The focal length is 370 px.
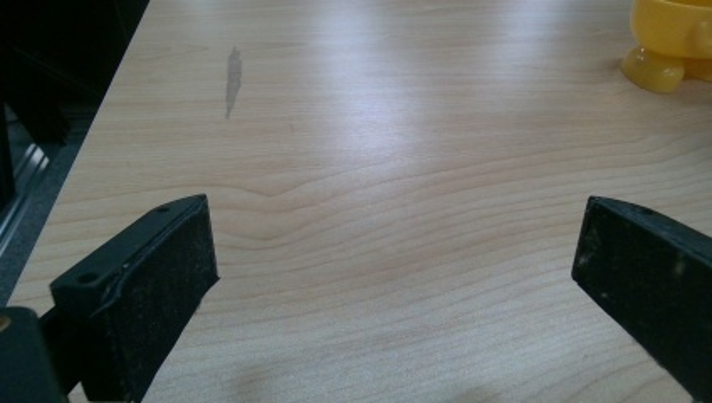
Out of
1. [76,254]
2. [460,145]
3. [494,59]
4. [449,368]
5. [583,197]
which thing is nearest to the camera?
[449,368]

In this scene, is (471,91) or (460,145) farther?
(471,91)

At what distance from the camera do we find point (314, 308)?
0.479 ft

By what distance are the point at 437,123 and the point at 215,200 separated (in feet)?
0.47

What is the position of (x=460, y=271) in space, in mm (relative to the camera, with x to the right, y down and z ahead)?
(46, 30, 160)

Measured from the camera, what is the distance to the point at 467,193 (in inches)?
7.60

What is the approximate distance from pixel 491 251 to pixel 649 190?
0.352 feet

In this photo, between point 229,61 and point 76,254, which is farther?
point 229,61

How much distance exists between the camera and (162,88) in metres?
0.25

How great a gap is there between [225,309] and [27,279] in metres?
0.08

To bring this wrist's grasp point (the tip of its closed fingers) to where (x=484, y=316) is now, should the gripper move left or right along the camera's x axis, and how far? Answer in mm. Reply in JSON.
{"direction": "right", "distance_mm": 42}

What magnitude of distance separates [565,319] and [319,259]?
0.340 ft

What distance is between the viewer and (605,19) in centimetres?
37.2

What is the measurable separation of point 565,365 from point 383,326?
2.68 inches

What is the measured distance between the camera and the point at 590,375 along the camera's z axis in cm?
13.1

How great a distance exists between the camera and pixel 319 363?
13.2 centimetres

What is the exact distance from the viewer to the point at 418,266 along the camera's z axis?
0.529 ft

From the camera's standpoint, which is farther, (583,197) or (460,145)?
(460,145)

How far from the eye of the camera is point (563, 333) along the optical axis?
14.2cm

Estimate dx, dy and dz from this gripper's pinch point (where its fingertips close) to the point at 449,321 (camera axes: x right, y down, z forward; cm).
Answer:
(2.7, 4.6, 3.3)

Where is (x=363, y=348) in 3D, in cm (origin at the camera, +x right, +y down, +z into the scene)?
(0.3, 5.5, 13.6)

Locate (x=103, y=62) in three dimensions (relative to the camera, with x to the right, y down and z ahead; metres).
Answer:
(-0.731, -0.402, 1.045)

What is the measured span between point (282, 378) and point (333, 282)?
42 mm

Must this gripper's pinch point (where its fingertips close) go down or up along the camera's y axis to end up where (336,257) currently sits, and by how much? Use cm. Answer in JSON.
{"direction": "down", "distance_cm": 2.3}

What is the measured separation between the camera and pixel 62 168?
1.14 m

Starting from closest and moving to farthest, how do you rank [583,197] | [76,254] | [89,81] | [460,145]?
[76,254], [583,197], [460,145], [89,81]

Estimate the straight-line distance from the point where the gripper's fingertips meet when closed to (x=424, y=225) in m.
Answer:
0.07
